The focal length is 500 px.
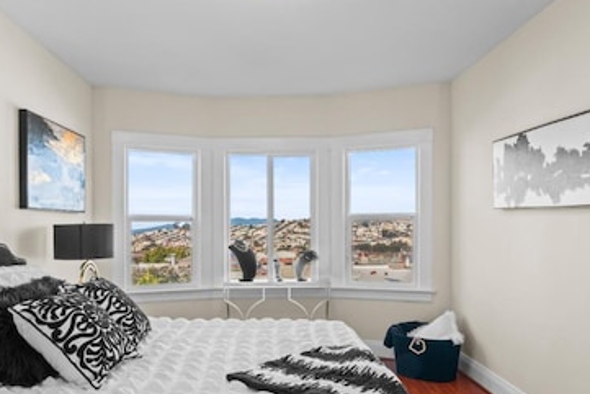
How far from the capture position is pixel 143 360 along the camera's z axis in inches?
86.3

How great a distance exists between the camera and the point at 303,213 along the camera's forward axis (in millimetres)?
5033

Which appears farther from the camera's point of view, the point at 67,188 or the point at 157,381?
the point at 67,188

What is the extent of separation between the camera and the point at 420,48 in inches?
149

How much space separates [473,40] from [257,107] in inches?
81.2

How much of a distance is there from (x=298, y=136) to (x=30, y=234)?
8.55 feet

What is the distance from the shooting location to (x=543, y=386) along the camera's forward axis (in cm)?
312

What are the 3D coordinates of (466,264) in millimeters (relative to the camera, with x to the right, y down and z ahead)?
(1443, 576, 4328)

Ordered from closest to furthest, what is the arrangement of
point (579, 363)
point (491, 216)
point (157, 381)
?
point (157, 381) → point (579, 363) → point (491, 216)

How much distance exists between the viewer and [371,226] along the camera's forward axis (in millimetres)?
4922

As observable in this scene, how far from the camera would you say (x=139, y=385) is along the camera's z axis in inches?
73.3

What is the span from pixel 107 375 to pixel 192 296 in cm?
284

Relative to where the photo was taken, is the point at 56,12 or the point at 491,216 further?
the point at 491,216

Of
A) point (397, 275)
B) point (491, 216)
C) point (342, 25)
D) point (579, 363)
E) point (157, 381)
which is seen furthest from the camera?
point (397, 275)

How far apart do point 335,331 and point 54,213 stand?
7.45 feet

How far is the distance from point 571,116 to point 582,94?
0.13 metres

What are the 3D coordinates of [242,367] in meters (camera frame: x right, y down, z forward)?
(-0.23, 0.73, 2.12)

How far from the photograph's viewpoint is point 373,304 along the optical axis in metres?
4.79

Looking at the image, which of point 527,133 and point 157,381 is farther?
point 527,133

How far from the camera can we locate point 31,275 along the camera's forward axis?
2.50m

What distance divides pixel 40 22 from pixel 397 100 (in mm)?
3045

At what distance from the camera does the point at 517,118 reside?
3.53 meters

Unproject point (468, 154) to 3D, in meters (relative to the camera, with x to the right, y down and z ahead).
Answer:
(1.43, -0.34, 4.33)
